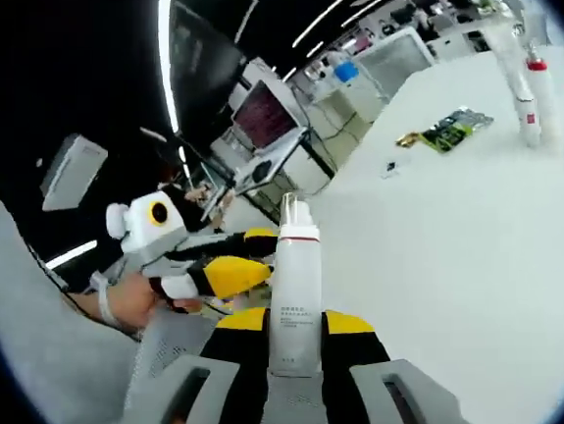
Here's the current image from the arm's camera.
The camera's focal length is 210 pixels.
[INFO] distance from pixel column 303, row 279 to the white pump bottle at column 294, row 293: 0.01 meters
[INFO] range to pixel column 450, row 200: 0.22 meters
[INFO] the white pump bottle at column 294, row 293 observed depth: 0.10 meters
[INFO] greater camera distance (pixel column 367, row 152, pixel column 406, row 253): pixel column 367, row 152
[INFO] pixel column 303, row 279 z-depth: 0.11 meters
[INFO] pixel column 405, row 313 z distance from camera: 0.18 meters
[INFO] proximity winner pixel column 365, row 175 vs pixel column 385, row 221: pixel column 385, row 221
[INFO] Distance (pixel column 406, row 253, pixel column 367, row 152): 0.37 meters
